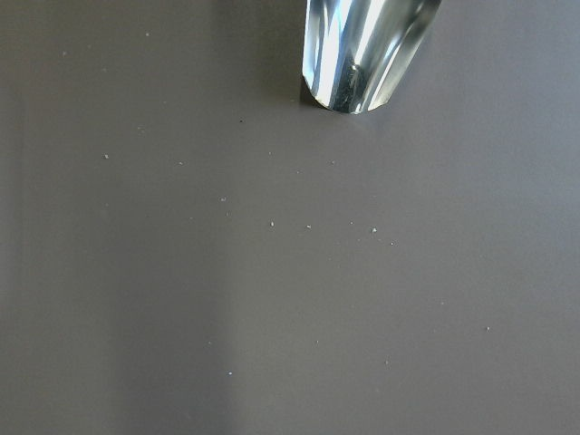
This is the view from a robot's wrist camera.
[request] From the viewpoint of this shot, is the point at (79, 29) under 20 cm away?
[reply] No.
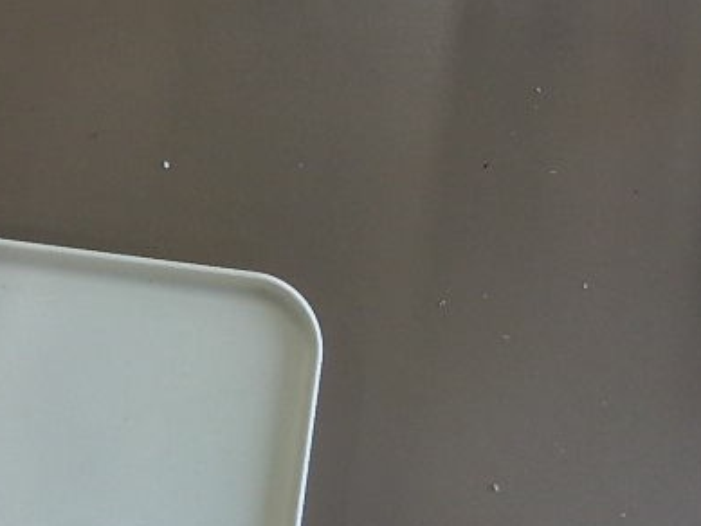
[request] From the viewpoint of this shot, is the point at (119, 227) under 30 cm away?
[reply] No.
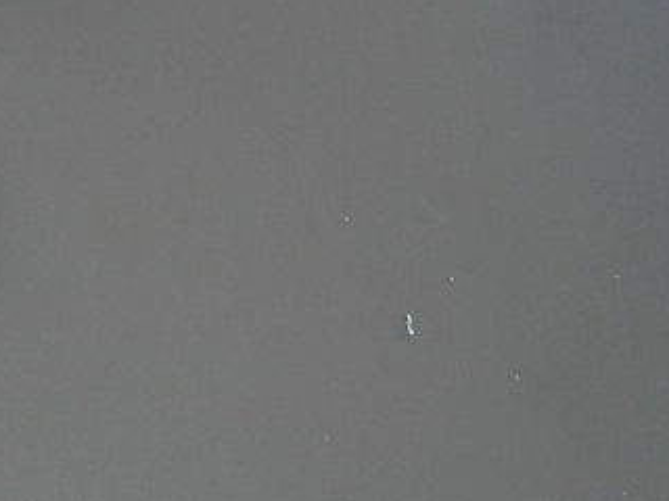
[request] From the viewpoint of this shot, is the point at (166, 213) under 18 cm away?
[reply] No.
